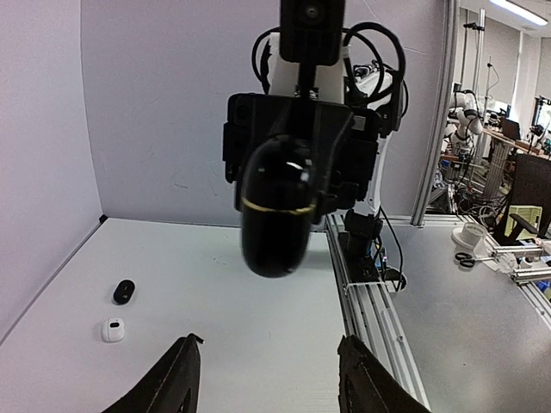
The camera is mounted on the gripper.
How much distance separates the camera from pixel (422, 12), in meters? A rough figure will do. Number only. 0.61
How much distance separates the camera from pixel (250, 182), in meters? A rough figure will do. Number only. 0.09
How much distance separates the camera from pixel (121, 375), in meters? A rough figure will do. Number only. 0.40
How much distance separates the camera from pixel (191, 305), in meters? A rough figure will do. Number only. 0.58
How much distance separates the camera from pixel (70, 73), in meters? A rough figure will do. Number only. 0.65
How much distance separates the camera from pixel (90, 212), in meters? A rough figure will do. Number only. 0.84
